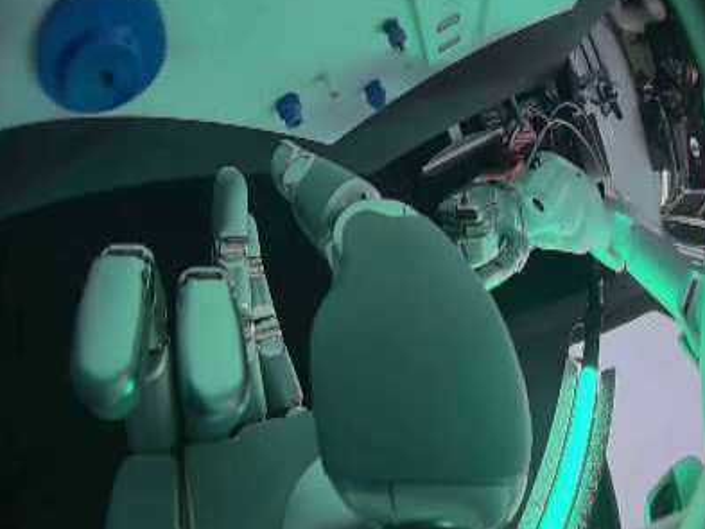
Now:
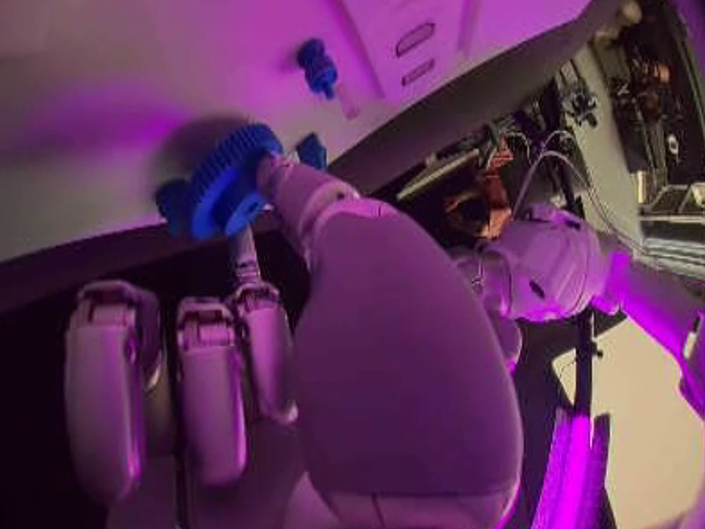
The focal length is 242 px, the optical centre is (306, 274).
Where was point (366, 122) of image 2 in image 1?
[412, 78]
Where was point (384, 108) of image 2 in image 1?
[426, 67]
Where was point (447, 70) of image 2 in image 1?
[470, 44]
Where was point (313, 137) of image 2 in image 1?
[376, 81]
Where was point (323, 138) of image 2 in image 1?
[384, 83]
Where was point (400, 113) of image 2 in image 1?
[436, 74]
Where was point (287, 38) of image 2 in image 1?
[379, 16]
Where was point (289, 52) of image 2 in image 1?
[380, 23]
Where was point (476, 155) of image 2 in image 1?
[500, 133]
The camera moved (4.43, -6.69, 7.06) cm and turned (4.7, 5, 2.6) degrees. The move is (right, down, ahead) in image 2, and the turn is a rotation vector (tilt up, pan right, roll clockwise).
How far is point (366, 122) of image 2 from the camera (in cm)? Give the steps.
Match in image 1: (412, 78)
Lens distortion: too large to triangulate
Depth by eye ≈ 18.8 cm
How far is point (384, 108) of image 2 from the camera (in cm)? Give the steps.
Match in image 1: (426, 67)
Lens distortion: too large to triangulate
Depth by eye ≈ 17.6 cm
